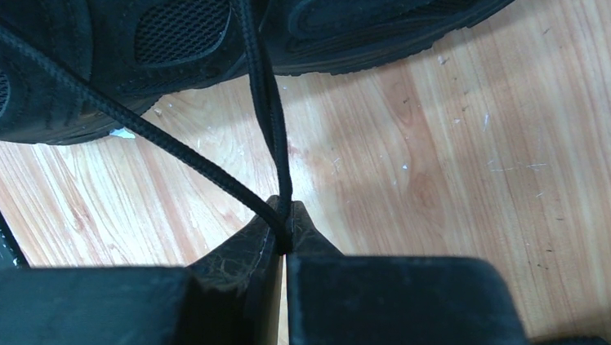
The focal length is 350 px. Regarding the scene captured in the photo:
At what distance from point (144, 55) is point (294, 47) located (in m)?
0.043

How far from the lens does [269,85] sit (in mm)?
103

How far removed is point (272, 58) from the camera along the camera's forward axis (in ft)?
0.364

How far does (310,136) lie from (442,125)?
0.200ft

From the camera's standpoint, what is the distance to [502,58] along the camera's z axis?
146 mm

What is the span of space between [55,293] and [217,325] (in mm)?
22

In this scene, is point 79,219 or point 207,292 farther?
point 79,219

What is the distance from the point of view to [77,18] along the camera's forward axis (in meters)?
0.080

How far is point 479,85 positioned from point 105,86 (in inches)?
5.63

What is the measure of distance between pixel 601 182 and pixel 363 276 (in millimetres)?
169

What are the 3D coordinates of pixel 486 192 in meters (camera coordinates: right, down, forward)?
(0.083, 0.009, 0.162)

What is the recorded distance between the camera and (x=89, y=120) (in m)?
0.128

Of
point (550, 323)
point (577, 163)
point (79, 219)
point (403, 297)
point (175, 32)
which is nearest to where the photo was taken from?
point (403, 297)

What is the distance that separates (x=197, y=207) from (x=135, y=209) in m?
0.041

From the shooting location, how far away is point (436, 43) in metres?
0.150

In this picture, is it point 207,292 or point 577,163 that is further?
point 577,163

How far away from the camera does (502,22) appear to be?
0.467ft

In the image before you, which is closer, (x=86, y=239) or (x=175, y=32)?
(x=175, y=32)

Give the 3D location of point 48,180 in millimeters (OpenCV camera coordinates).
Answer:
(-161, 5, 215)

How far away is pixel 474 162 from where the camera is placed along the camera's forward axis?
0.523 feet

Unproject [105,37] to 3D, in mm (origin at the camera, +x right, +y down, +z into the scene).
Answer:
(-50, -34, 86)

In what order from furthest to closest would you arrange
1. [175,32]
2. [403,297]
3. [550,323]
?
[550,323], [175,32], [403,297]

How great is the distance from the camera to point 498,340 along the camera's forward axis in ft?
0.098
